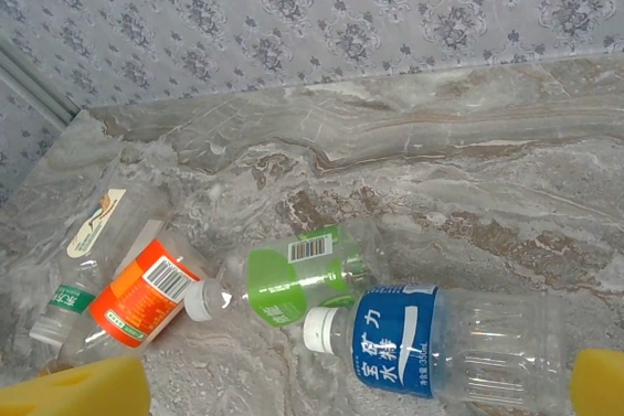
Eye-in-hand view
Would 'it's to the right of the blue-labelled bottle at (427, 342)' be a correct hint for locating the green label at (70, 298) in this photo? no
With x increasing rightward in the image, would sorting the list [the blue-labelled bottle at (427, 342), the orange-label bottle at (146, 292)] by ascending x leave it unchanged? no
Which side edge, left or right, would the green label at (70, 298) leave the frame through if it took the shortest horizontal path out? left
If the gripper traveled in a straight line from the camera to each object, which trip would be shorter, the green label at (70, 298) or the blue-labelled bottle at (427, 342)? the blue-labelled bottle
